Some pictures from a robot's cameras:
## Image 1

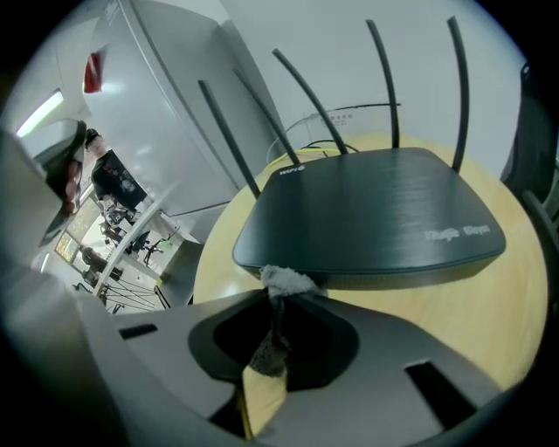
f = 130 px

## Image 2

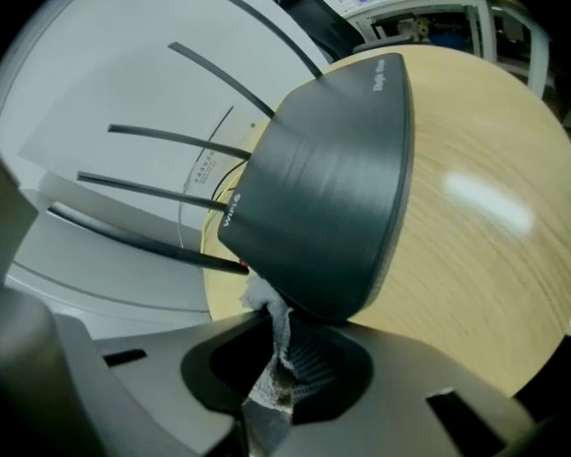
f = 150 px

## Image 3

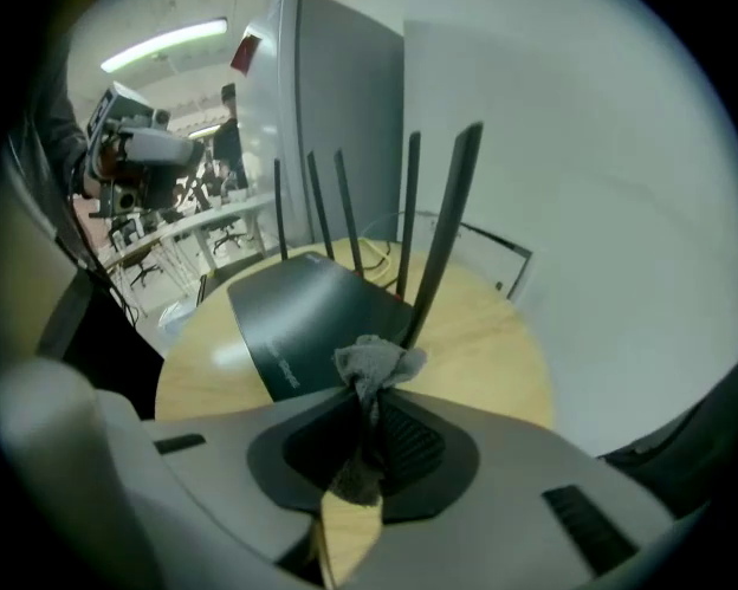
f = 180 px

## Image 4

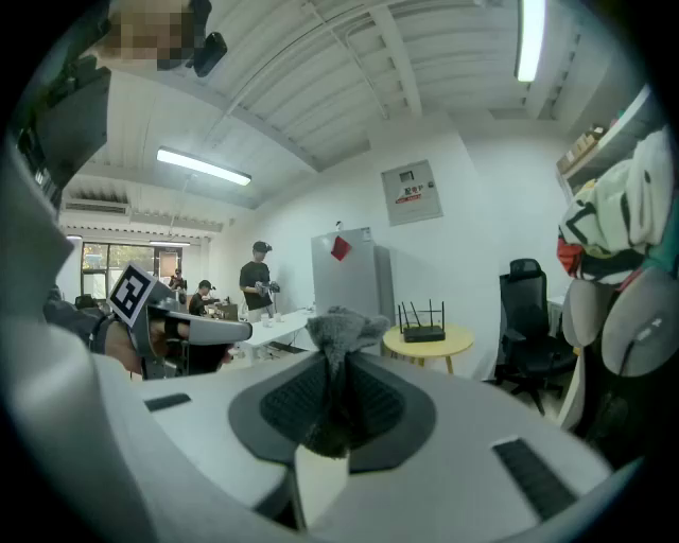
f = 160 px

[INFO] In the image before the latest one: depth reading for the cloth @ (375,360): 103 mm
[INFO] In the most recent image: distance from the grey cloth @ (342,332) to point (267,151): 2615 mm
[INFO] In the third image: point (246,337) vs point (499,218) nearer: point (246,337)
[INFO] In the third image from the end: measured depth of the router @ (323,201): 86 mm
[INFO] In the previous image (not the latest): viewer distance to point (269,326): 183 mm
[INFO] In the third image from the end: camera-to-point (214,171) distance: 418 mm
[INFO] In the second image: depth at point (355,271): 64 mm
